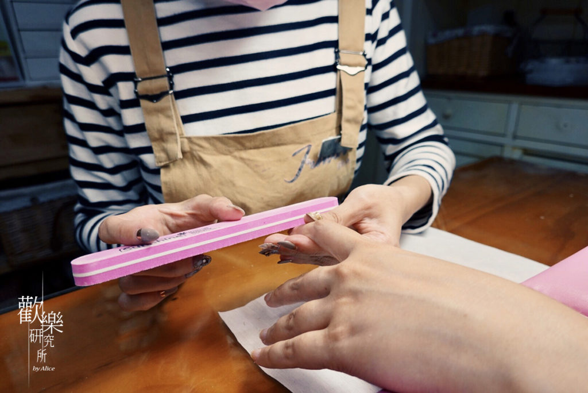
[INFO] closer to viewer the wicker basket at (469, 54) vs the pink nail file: the pink nail file
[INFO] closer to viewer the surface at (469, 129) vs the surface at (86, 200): the surface at (86, 200)
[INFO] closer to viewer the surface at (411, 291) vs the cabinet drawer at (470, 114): the surface at (411, 291)
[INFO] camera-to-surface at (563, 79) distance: 1071mm
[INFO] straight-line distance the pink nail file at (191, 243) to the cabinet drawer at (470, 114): 1022mm
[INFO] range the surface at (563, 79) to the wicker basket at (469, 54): 256mm
